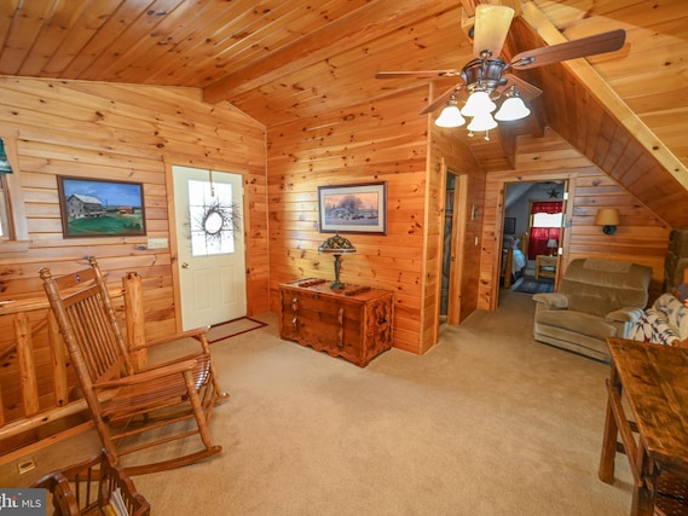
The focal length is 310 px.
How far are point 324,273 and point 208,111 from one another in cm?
238

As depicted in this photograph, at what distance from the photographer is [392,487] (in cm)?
158

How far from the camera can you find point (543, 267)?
259 inches

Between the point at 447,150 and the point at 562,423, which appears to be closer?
the point at 562,423

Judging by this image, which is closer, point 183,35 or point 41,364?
point 183,35

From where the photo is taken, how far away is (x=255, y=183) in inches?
166

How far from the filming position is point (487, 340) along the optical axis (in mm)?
3506

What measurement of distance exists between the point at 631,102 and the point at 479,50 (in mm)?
1117

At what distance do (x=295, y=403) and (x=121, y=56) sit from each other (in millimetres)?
3017

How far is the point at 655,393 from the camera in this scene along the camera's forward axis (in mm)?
1121

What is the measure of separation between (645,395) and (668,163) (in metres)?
1.62

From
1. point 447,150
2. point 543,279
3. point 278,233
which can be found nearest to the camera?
point 447,150

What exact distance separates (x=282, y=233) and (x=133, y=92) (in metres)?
2.17

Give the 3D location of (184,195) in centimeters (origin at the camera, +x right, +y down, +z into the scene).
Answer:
(-185, -73, 358)

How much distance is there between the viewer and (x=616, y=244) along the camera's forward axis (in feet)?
12.1

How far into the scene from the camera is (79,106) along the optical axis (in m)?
2.83

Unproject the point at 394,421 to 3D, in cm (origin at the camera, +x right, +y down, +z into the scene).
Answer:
(35, 112, 209)

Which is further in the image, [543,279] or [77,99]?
[543,279]

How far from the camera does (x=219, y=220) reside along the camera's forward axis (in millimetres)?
3906

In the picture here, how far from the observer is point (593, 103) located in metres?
2.17

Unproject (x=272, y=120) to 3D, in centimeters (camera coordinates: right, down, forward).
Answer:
(-94, -182, 405)

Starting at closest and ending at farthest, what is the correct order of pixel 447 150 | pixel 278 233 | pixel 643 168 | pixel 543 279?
pixel 643 168
pixel 447 150
pixel 278 233
pixel 543 279

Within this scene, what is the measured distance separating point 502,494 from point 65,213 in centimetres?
390
